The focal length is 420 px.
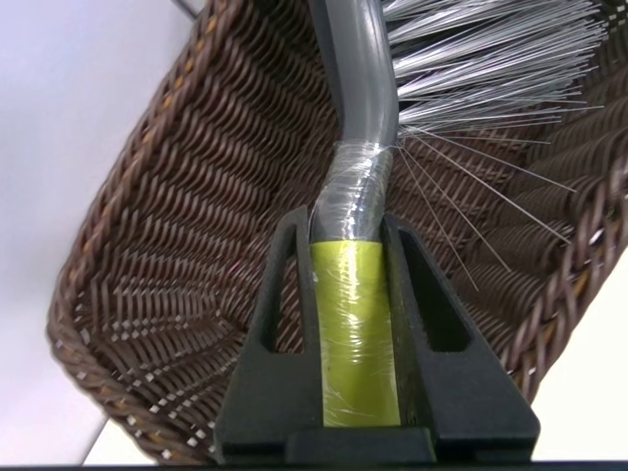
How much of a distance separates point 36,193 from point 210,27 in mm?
108

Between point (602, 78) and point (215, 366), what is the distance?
0.789 ft

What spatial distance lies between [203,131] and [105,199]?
58mm

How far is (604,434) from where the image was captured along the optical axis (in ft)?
0.703

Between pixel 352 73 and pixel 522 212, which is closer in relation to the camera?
pixel 352 73

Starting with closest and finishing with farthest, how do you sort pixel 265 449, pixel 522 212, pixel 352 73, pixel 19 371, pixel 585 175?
pixel 265 449 → pixel 352 73 → pixel 585 175 → pixel 522 212 → pixel 19 371

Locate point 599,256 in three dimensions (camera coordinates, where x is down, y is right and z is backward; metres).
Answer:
(0.007, 0.093, -0.136)

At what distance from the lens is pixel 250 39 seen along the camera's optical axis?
8.39 inches

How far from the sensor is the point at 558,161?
19.0 cm

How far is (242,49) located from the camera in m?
0.211

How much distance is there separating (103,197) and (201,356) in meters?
0.100

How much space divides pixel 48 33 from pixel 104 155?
0.056 meters

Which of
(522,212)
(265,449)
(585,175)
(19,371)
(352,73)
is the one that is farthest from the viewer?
(19,371)

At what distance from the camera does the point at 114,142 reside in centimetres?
19.9

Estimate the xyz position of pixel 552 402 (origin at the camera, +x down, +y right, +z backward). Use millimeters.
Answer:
(90, 128, -224)

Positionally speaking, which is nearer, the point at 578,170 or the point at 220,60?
the point at 578,170

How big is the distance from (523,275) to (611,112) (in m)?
0.076

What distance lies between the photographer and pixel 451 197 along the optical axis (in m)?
0.248

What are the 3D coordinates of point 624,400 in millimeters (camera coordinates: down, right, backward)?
(85, 159, -214)

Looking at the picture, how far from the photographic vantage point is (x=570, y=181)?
167 mm

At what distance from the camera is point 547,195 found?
18.2 cm

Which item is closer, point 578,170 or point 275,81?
point 578,170

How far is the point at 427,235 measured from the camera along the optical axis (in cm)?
25.0
